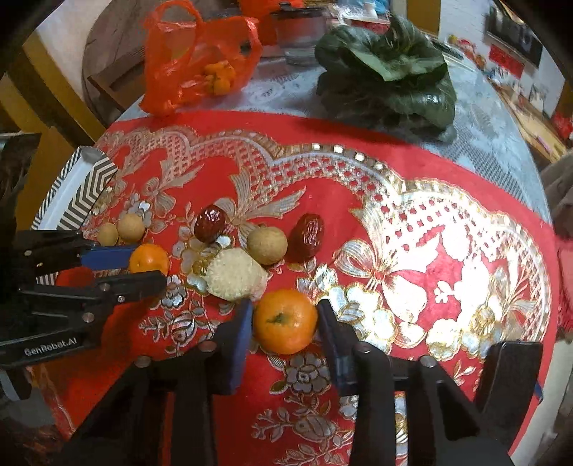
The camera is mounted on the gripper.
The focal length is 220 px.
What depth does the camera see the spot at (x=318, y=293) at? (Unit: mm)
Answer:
131 mm
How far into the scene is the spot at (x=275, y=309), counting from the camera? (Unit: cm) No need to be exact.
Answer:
10 cm
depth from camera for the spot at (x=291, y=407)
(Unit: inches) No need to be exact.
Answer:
4 in
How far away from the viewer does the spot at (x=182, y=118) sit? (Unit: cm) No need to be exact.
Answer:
25 cm
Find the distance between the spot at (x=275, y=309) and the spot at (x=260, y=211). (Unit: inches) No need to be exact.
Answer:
3 in
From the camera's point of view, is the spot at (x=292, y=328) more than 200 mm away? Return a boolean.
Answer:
false
